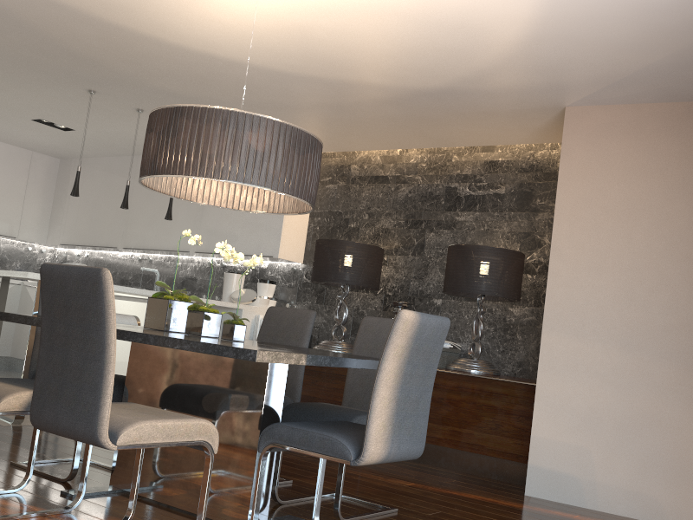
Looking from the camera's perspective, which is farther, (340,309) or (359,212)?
(359,212)

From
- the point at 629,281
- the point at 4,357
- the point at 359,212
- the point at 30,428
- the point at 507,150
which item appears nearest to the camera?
the point at 629,281

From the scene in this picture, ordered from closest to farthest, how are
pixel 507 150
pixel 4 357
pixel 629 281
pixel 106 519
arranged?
pixel 106 519
pixel 629 281
pixel 507 150
pixel 4 357

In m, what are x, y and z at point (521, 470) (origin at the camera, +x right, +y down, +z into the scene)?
(1.17, 1.41, 5.01)

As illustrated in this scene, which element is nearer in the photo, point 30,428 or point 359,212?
point 30,428

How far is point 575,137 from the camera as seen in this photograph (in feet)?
15.9

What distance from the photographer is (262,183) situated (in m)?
3.23

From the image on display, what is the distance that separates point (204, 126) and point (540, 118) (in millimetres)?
2813

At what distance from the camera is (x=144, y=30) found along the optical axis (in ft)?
15.4

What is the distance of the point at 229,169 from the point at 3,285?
322 cm

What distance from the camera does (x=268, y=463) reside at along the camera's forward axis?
10.5 feet

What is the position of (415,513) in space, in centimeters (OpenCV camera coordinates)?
(35, 128, 382)

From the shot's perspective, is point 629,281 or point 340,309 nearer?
point 629,281

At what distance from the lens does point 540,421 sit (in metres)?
4.68

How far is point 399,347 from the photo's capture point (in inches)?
107

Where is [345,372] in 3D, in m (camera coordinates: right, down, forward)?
(-0.01, 0.88, 5.96)

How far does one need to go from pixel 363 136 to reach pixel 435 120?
0.89 m

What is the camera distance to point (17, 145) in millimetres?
8861

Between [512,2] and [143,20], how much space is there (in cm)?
218

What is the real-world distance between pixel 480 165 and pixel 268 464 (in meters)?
3.82

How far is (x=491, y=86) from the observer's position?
4737 mm

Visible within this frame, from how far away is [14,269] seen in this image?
9.33m

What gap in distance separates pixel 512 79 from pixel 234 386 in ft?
8.37
